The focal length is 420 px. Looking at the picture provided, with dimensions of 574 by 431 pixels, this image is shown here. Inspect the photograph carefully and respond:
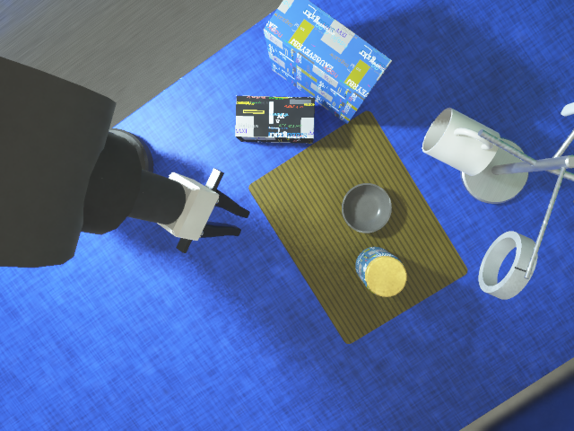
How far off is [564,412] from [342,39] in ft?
2.314

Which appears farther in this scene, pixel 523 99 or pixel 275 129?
pixel 523 99

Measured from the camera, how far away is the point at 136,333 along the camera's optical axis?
2.638 ft

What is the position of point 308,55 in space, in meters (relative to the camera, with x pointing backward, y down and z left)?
(-0.577, -0.218, -0.029)

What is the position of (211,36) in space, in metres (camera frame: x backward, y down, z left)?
(-1.100, -0.464, 0.197)

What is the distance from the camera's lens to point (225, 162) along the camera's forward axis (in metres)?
0.782

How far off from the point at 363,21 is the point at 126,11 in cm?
44.0

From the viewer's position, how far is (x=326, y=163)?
2.547ft

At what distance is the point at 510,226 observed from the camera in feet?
2.539

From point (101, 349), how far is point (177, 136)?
42.8 cm

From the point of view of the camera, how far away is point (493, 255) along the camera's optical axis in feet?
2.119

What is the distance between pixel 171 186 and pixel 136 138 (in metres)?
0.446

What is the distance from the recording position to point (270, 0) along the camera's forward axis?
1126mm

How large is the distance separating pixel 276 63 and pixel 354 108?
0.162 metres

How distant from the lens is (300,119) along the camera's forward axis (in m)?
0.706

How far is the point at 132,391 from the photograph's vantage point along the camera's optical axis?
0.810 metres

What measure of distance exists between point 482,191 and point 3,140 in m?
0.732

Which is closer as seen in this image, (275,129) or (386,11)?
(275,129)

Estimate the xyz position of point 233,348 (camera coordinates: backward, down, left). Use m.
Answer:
(-0.800, 0.251, 0.101)

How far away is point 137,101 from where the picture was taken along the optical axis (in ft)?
3.869

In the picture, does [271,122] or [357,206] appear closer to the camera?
[271,122]
